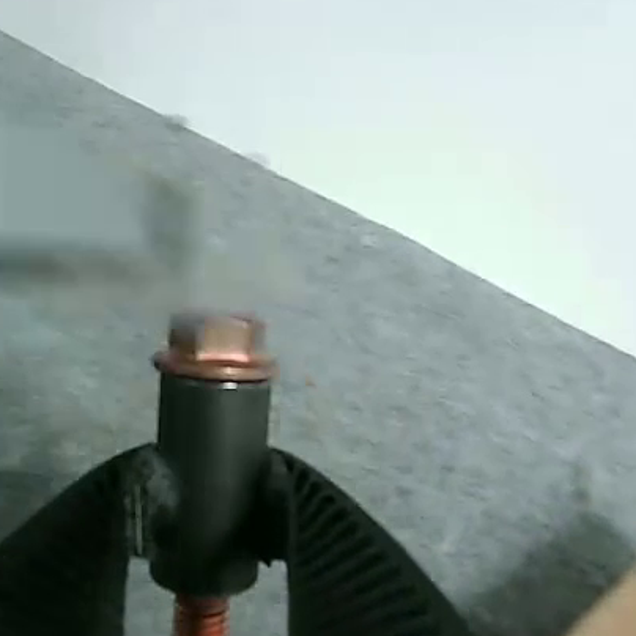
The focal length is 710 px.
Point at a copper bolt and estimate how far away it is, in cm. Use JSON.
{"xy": [216, 343], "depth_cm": 11.6}
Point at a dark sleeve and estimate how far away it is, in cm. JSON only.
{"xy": [211, 455], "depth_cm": 11.3}
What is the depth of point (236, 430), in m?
0.114
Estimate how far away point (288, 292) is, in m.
0.371
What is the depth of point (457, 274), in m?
0.442
